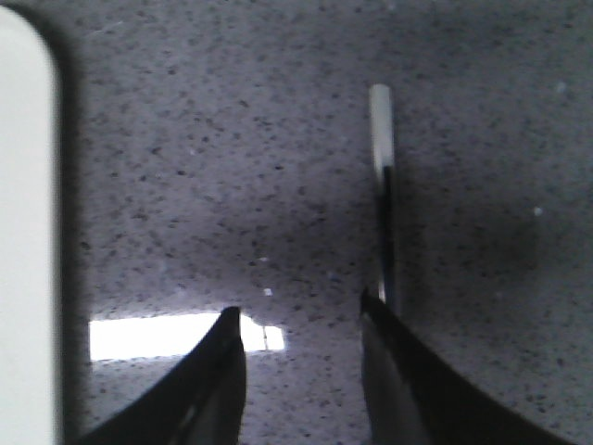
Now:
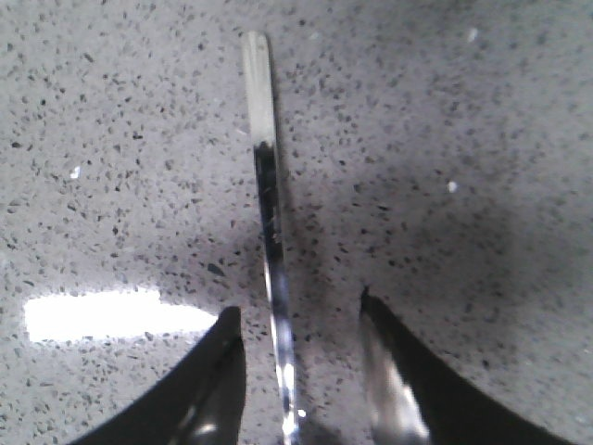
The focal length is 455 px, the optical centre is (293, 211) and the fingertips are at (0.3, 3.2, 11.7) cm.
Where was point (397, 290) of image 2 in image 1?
[486, 298]
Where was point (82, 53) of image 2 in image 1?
[239, 100]
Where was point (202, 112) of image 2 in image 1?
[332, 148]
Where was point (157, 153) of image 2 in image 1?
[293, 180]
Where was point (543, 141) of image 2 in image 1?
out of view
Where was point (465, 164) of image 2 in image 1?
[549, 192]
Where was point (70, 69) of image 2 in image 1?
[229, 113]
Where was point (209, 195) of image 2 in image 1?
[332, 215]
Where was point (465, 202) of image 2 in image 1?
[548, 224]
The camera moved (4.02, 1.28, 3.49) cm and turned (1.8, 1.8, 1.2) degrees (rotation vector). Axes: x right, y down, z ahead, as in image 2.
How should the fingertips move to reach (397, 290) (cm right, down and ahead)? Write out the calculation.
In image 1: (486, 298)
Lens distortion: small
Without the rotation = (486, 298) rotated by (-1.8, -1.8, -1.2) degrees = (472, 308)
Shift in x = 472 - 397 = 75 px
Pixels from centre = 472 - 293 = 179 px
Depth = (focal length × move right - pixels from centre × move ahead) / shift = (455 × 4.02 - 179 × 3.49) / 75 = (1829.1 - 624.71) / 75 = 1204.39 / 75 = 16.1 cm
Right of the camera = (x - centre x) × depth / focal length = (397 - 293) × 16.1 / 455 = 3.7 cm
Down from the camera = (y - centre y) × depth / focal length = (290 - 211) × 16.1 / 455 = 2.8 cm
From the fingertips = (right, down, depth) - fingertips = (3.7, 2.8, 16.1) - (0.3, 3.2, 11.7) = (3.4, -0.4, 4.4) cm
Would the fingertips close on that exact spot? no
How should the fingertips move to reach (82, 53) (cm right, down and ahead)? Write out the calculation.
In image 1: (239, 100)
Lens distortion: small
Without the rotation = (239, 100) rotated by (-1.8, -1.8, -1.2) degrees = (223, 116)
Shift in x = 223 - 82 = 141 px
Pixels from centre = 223 - 293 = -70 px
Depth = (focal length × move right - pixels from centre × move ahead) / shift = (455 × 4.02 - (-70) × 3.49) / 141 = (1829.1 - (-244.3)) / 141 = 2073.4 / 141 = 14.7 cm
Right of the camera = (x - centre x) × depth / focal length = (82 - 293) × 14.7 / 455 = -6.8 cm
Down from the camera = (y - centre y) × depth / focal length = (53 - 211) × 14.7 / 455 = -5.1 cm
From the fingertips = (right, down, depth) - fingertips = (-6.8, -5.1, 14.7) - (0.3, 3.2, 11.7) = (-7.1, -8.3, 3.0) cm
Would the fingertips close on that exact spot? no
